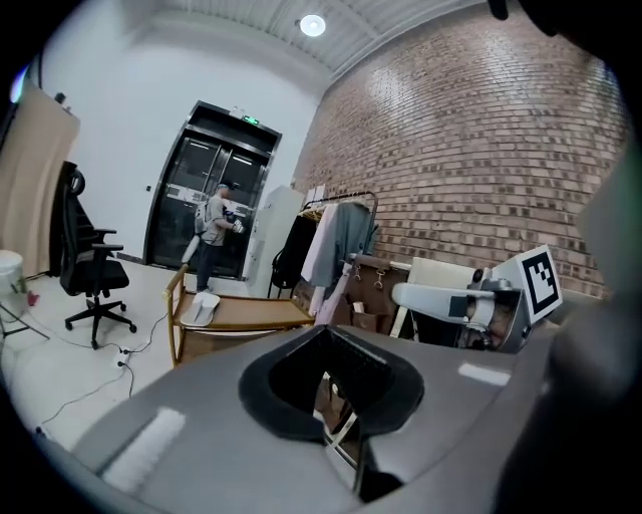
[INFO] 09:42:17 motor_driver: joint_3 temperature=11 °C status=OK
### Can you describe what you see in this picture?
A high-ceilinged room with a brick wall, a rack of hanging clothes, an office chair on the left, and a person standing near dark double doors.

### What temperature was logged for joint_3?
11 °C

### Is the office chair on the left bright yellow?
No, it's black.

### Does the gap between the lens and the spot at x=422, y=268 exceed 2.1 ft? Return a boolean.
false

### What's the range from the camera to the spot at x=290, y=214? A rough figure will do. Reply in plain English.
The estimated depth of the spot at x=290, y=214 from the camera is 8 ft.

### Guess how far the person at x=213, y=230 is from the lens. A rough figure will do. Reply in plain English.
The estimated depth of the person at x=213, y=230 from the camera is 6 ft.

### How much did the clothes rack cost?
I can't tell from the photo.

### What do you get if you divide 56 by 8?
Dividing 56 by 8 gives 7.

